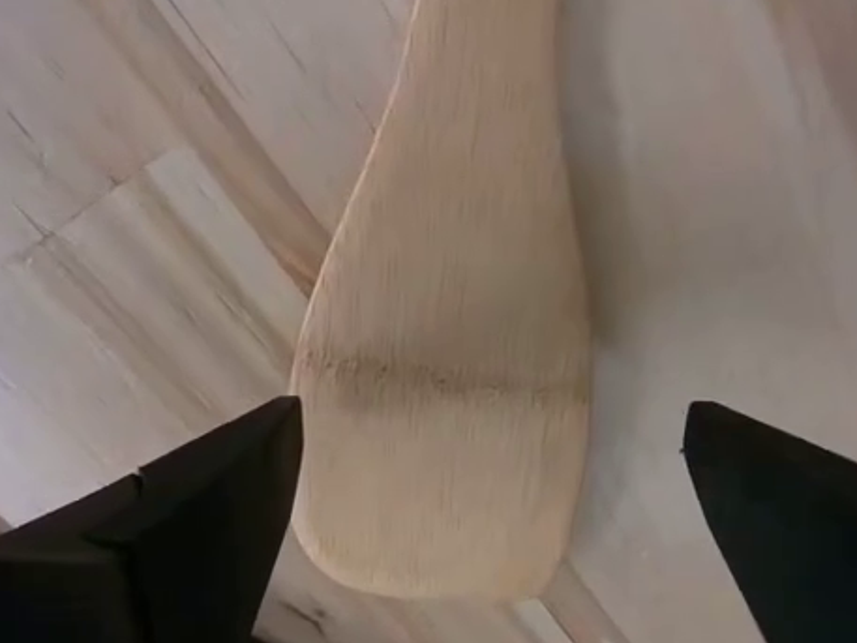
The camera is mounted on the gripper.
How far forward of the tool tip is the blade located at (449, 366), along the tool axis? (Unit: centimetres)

1.0 centimetres

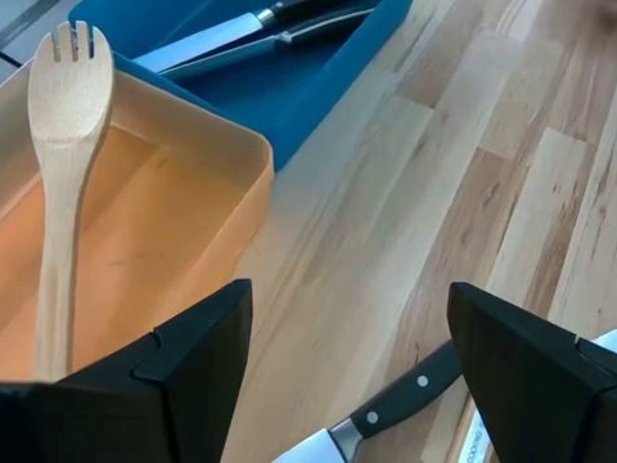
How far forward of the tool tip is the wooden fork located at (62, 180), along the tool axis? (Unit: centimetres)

15.3 centimetres

